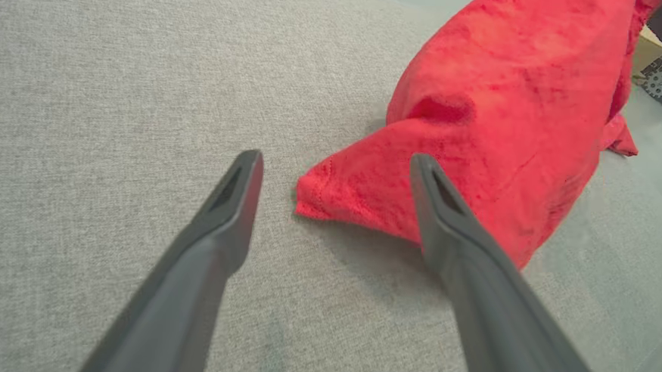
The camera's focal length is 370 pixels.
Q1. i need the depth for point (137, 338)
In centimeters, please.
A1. 6.1 cm

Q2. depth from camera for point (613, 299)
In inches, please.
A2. 12.2 in

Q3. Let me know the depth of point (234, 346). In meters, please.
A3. 0.159 m

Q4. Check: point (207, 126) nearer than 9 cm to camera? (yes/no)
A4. no

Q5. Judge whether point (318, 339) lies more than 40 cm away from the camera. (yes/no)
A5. no

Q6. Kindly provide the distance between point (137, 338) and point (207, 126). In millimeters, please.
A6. 158 mm

